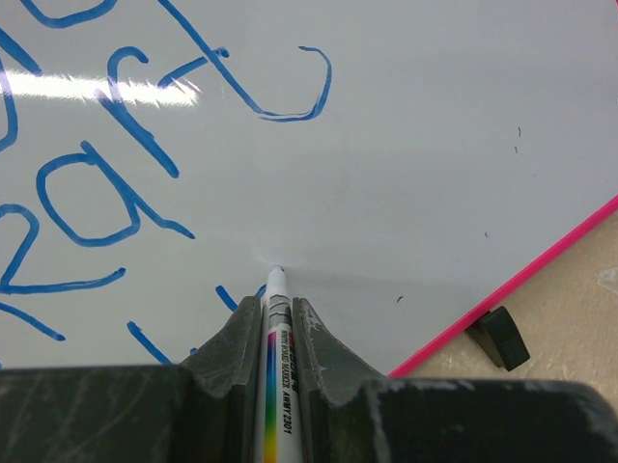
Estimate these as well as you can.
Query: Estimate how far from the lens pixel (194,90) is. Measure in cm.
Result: 16.1
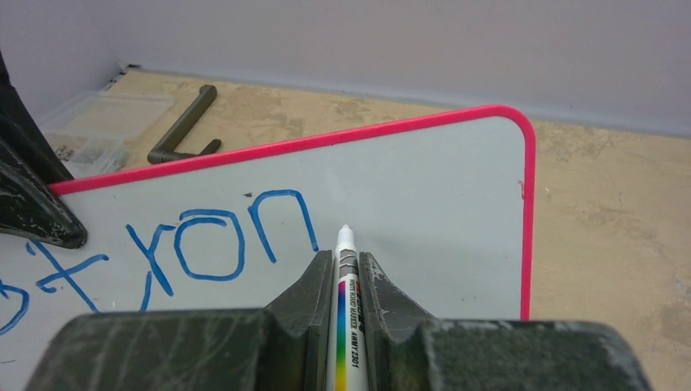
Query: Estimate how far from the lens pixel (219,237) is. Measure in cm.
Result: 20.2
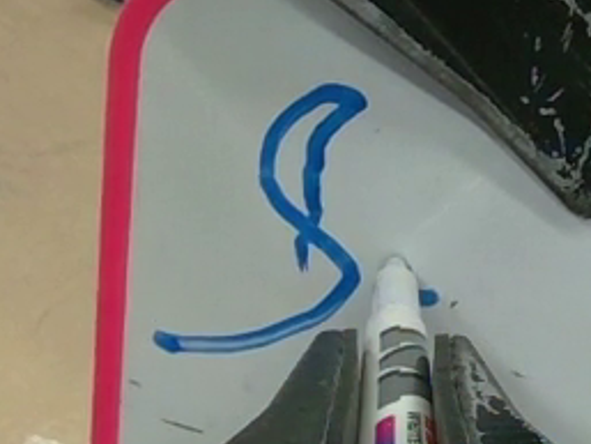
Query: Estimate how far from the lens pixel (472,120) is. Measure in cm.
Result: 16.3
